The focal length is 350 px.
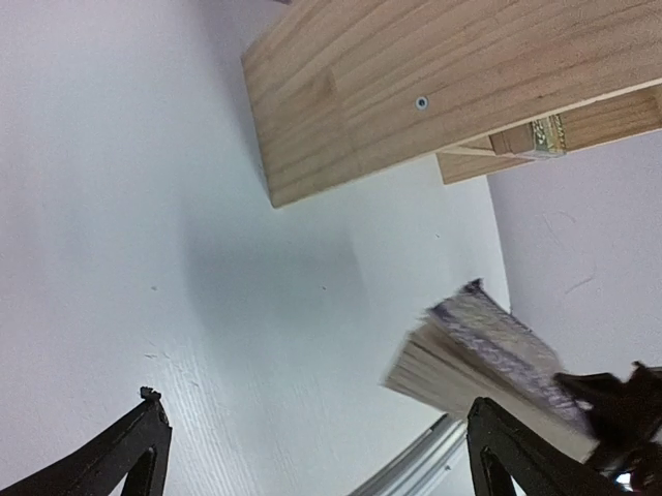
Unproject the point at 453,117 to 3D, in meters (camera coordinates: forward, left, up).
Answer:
(0.214, -0.088, 0.083)

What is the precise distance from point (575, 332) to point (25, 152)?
1067mm

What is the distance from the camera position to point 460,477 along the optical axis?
0.556 m

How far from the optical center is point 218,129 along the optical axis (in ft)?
1.167

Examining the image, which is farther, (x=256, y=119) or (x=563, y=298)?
(x=563, y=298)

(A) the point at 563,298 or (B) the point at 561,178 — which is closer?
(B) the point at 561,178

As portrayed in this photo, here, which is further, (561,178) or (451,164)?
(561,178)

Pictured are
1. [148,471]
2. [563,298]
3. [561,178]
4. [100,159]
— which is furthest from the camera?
[563,298]

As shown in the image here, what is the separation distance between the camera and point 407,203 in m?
0.550

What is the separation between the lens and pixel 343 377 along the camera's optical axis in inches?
16.40

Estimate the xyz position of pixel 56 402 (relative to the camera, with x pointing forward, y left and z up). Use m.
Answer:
(0.216, 0.222, -0.135)

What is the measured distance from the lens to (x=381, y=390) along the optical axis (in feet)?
1.495

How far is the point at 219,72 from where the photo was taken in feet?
1.196

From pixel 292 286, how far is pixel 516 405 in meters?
0.266

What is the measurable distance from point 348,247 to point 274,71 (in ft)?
0.764

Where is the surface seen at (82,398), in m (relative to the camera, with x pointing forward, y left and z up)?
(0.232, 0.204, -0.133)

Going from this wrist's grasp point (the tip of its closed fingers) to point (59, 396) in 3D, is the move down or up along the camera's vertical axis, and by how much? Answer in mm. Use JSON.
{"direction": "down", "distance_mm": 77}

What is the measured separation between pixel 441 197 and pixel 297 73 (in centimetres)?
40.0

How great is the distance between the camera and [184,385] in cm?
29.4

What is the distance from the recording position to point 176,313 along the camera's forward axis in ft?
0.990

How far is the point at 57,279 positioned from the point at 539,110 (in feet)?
1.218

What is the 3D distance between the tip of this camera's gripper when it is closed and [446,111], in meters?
0.206

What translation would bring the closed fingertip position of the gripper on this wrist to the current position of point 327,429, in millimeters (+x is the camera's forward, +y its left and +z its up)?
(296, -7, -176)

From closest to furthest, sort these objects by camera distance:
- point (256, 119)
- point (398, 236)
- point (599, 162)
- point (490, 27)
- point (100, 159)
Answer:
point (490, 27) < point (100, 159) < point (256, 119) < point (398, 236) < point (599, 162)

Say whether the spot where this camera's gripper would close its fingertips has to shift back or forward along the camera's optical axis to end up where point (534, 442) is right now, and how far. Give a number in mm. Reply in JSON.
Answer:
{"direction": "back", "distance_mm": 29}

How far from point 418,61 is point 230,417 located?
35.7 cm

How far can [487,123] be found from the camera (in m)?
0.197
